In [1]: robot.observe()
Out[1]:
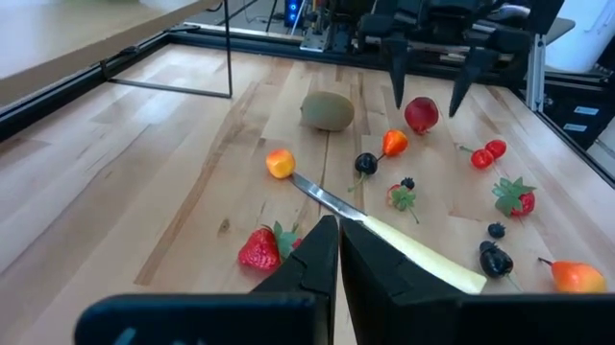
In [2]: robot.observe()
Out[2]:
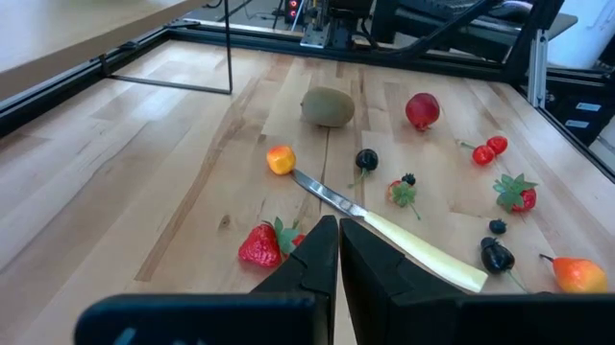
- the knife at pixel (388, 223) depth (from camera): 283 mm
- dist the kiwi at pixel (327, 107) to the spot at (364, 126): 68 mm
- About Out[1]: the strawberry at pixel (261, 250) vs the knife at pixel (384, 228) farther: the knife
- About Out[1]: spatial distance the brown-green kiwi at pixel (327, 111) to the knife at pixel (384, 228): 187 mm
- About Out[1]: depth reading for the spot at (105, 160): 333 mm
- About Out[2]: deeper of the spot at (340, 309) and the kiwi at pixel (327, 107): the kiwi at pixel (327, 107)
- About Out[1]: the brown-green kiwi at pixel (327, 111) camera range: 407 mm
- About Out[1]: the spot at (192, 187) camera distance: 314 mm
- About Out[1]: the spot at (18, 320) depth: 200 mm
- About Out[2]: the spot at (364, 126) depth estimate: 442 mm
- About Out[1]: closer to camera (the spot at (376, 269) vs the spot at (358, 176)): the spot at (376, 269)
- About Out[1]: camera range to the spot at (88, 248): 246 mm
